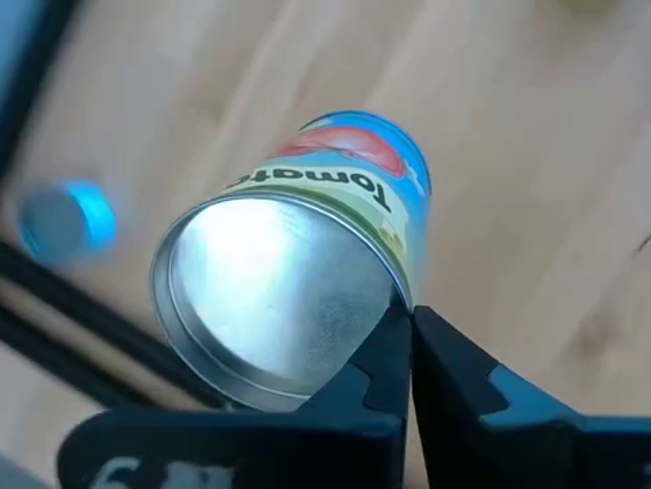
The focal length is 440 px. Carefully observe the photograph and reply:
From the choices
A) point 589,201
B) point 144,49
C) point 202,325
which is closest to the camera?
point 202,325

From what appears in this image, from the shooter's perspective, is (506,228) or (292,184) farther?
(506,228)

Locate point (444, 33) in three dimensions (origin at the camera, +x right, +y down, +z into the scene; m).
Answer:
(0.090, -0.159, 0.324)

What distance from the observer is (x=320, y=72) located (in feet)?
1.134

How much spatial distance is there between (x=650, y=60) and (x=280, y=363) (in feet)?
1.132

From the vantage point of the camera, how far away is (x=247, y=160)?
36.7 cm

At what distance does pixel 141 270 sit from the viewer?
0.399m

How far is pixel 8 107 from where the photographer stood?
0.388 meters

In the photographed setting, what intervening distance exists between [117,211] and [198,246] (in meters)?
0.312

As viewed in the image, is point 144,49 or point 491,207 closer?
point 491,207

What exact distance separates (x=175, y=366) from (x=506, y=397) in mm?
378

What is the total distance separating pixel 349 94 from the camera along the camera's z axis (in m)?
0.344

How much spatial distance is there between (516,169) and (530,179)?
14 mm

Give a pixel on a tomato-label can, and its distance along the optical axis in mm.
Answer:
(294, 258), 120 mm

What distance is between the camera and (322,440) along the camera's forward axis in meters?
0.035

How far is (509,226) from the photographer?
13.09 inches

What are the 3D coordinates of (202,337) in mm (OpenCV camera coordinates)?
(-34, 26, 128)

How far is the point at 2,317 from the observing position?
414mm
